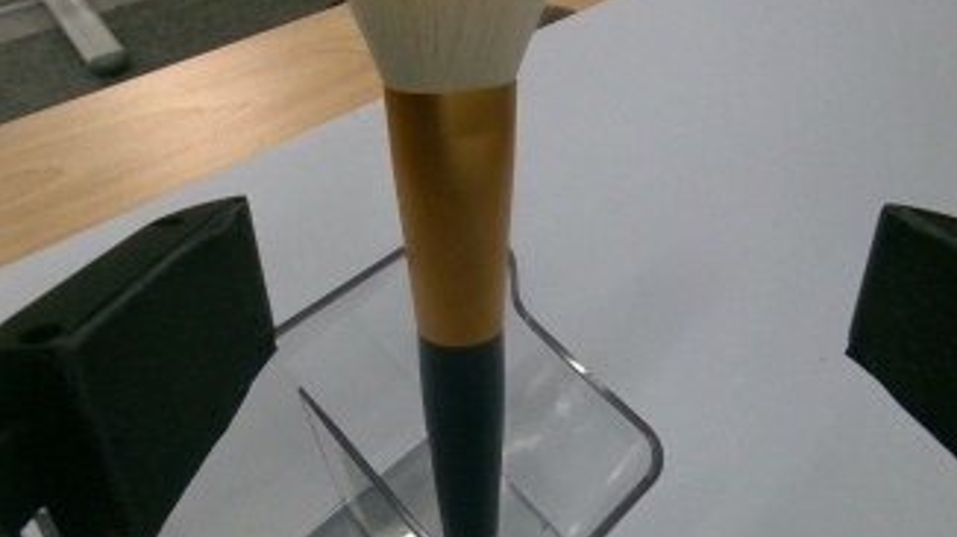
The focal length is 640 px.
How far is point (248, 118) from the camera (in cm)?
30.5
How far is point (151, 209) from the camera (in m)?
0.25
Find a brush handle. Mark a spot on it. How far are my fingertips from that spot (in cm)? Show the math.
Where the fingertips would meet: pixel (553, 260), depth ~ 10.8 cm
Brush handle: pixel (462, 368), depth ~ 12.0 cm
Ahead = object depth - fingertip depth = 12.0 - 10.8 = 1.2 cm
Right of the fingertips ~ -1.7 cm
Down from the fingertips ~ 2.0 cm
Straight-line distance = sqrt(ahead**2 + right**2 + down**2) = sqrt(1.2**2 + (-1.7)**2 + 2.0**2) = 2.9 cm
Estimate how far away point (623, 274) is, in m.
0.25
